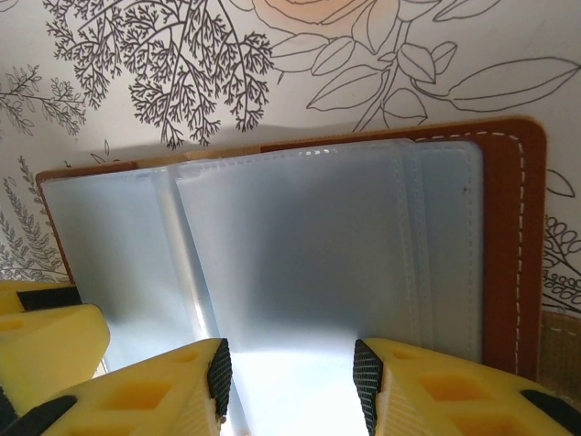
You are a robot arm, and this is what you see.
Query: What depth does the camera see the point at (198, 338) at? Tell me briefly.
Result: The point at (198, 338) sits 11.9 centimetres from the camera.
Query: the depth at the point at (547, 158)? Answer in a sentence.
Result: The camera is separated from the point at (547, 158) by 6.6 centimetres.
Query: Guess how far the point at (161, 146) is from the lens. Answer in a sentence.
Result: In camera coordinates, the point at (161, 146) has a depth of 10.7 centimetres.
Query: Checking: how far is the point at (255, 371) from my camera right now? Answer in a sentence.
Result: Looking through the camera, the point at (255, 371) is about 11.3 centimetres away.
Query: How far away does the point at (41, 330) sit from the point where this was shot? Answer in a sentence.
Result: The distance from the camera to the point at (41, 330) comes out to 9.9 centimetres.
